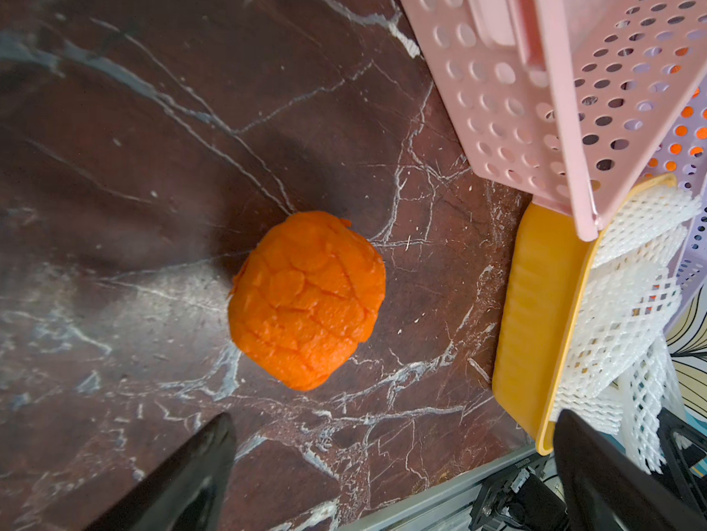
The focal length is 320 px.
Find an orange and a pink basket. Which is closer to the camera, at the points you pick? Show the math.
Orange: pixel (310, 281), depth ≈ 10.8 cm
Pink basket: pixel (611, 27), depth ≈ 22.8 cm
Comparison: 10.8 < 22.8
Answer: orange
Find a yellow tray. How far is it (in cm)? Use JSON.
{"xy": [553, 259], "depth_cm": 23.1}
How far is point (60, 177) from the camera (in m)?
0.10
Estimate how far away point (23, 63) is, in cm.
8.9
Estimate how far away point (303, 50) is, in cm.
13.0
